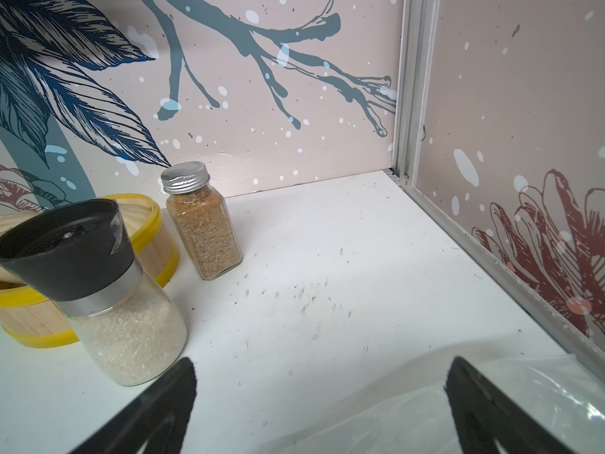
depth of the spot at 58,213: 7.2 inches
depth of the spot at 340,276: 11.2 inches
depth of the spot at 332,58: 17.3 inches
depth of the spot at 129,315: 7.4 inches
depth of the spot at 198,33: 15.7 inches
